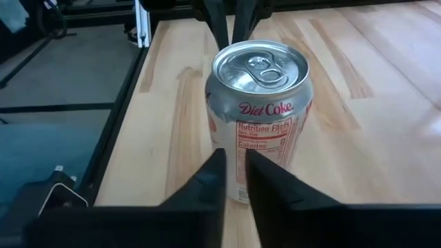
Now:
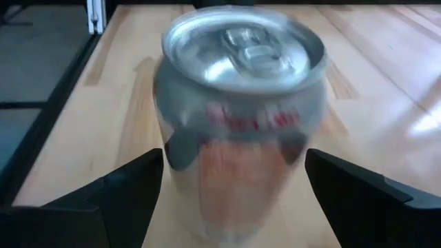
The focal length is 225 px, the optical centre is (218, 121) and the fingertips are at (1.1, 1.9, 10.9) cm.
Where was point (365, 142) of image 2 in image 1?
[376, 136]
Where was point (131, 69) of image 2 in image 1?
[175, 77]
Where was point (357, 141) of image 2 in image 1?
[369, 135]
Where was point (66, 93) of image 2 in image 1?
[127, 96]
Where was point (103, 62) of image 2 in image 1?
[152, 72]
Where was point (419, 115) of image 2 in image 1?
[434, 113]
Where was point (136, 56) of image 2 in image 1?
[177, 65]
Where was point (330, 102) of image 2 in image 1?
[346, 101]
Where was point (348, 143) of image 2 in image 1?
[360, 137]
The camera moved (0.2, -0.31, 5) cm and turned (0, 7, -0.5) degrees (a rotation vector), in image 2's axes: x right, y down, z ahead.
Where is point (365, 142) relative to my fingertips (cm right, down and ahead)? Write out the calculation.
Match in image 1: (376, 136)
Lens distortion: small
With the camera's turn undone = (376, 136) rotated by (0, -7, 0.5) degrees = (338, 136)
Parallax in x = 338 - 365 = -27 px
Pixels from centre = 338 - 218 = 120 px
Depth = (focal length * move right - pixels from centre * move ahead) / parallax = (225 * 0.2 - 120 * 5) / (-27) = (45 - 600) / (-27) = -555 / (-27) = 20.6 cm
Right of the camera = (x - centre x) * depth / focal length = (365 - 218) * 20.6 / 225 = 13.5 cm
Down from the camera = (y - centre y) * depth / focal length = (142 - 121) * 20.6 / 225 = 1.9 cm
From the fingertips = (right, down, depth) - fingertips = (13.5, 1.9, 20.6) - (1.1, 1.9, 10.9) = (12.4, 0.0, 9.7) cm
If I closed now, would that point be between the fingertips? no
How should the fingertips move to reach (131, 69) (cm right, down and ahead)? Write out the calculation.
Match in image 1: (175, 77)
Lens distortion: small
With the camera's turn undone = (175, 77) rotated by (0, -7, 0.5) degrees = (146, 75)
Parallax in x = 146 - 131 = 15 px
Pixels from centre = 146 - 218 = -72 px
Depth = (focal length * move right - pixels from centre * move ahead) / parallax = (225 * 0.2 - (-72) * 5) / 15 = (45 - (-360)) / 15 = 405 / 15 = 27.0 cm
Right of the camera = (x - centre x) * depth / focal length = (131 - 218) * 27.0 / 225 = -10.4 cm
Down from the camera = (y - centre y) * depth / focal length = (69 - 121) * 27.0 / 225 = -6.2 cm
From the fingertips = (right, down, depth) - fingertips = (-10.4, -6.2, 27.0) - (1.1, 1.9, 10.9) = (-11.5, -8.1, 16.1) cm
If I closed now, would that point be between the fingertips? no
